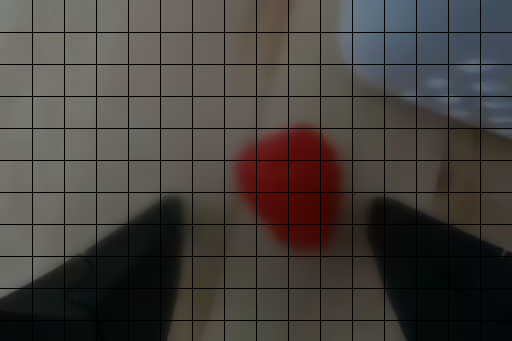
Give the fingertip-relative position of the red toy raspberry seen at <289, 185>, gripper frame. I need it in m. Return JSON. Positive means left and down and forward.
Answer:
{"left_m": -0.002, "down_m": -0.011, "forward_m": -0.002}
